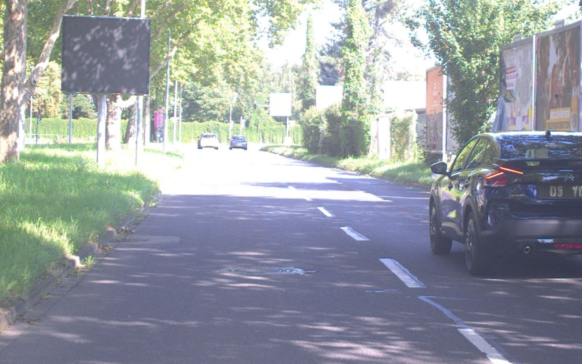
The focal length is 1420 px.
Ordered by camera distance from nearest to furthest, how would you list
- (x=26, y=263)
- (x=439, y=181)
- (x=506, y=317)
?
(x=506, y=317) < (x=26, y=263) < (x=439, y=181)

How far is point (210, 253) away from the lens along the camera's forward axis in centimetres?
1729

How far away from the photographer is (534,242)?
13.8 metres

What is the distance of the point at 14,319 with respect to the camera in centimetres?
1069

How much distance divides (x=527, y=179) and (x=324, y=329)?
3.86m

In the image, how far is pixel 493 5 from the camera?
34489mm

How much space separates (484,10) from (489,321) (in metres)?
25.0

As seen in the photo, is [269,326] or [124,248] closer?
[269,326]

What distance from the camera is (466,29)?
36.9 meters

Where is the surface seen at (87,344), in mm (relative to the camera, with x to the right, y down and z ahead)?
(-1420, 1127, 9925)

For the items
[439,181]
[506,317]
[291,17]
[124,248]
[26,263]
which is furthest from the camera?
[291,17]

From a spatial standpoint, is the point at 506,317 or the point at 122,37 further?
the point at 122,37

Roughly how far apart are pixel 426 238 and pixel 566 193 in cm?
636

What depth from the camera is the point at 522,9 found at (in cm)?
3484

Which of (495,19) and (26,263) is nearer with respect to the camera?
(26,263)

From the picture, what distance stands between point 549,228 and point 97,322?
4791mm

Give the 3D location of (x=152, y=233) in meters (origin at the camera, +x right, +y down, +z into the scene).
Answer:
(-1.98, 0.73, 20.25)

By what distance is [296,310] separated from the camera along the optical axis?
11.9 meters

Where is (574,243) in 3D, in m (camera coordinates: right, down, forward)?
(2.72, 0.59, 13.63)

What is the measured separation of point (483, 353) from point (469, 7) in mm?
27162

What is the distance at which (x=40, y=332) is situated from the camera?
10.5 metres

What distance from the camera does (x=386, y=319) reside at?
11.3 meters

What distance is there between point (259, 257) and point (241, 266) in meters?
1.01
